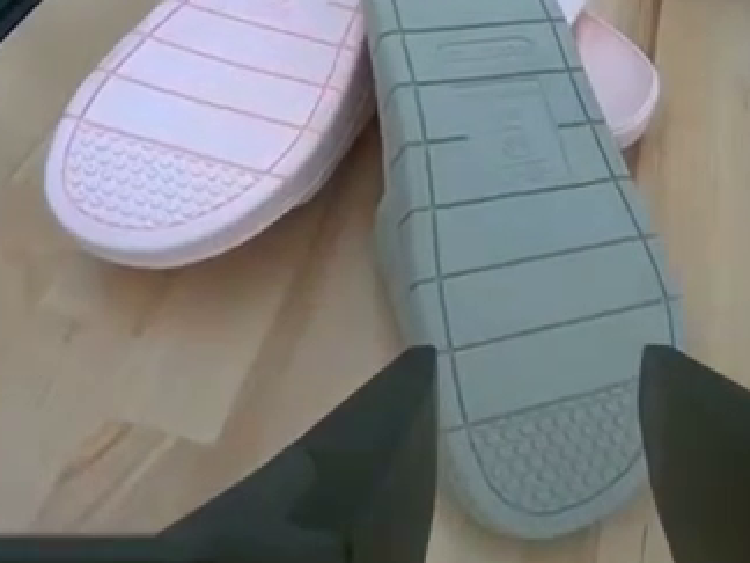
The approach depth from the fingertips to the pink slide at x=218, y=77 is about 21.6 centimeters.
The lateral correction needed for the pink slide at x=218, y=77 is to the left.
